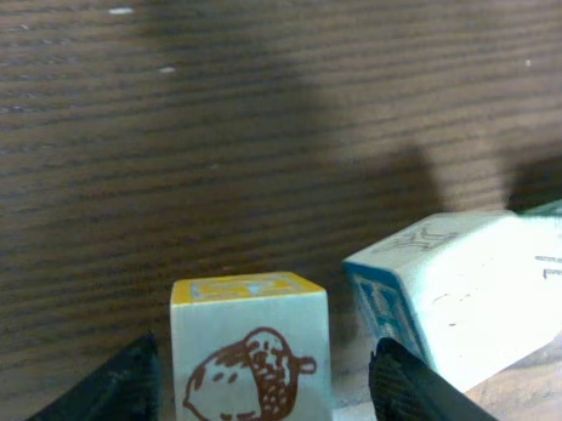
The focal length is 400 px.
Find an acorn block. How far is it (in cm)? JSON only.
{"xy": [251, 357], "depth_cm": 7.3}
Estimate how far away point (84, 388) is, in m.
0.07
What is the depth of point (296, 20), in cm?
10.6
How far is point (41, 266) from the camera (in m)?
0.09
